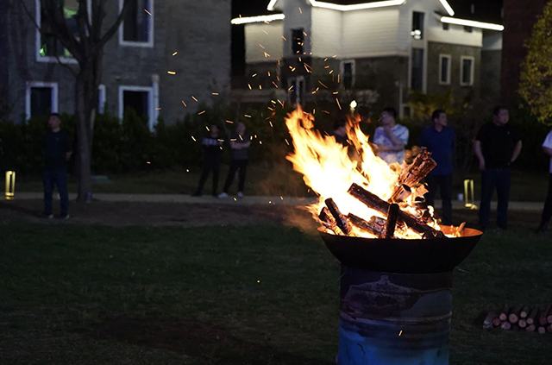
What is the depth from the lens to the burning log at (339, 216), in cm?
516.8
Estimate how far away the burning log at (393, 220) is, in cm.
494.1
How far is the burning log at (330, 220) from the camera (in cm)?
534.8
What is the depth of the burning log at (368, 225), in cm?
512.1
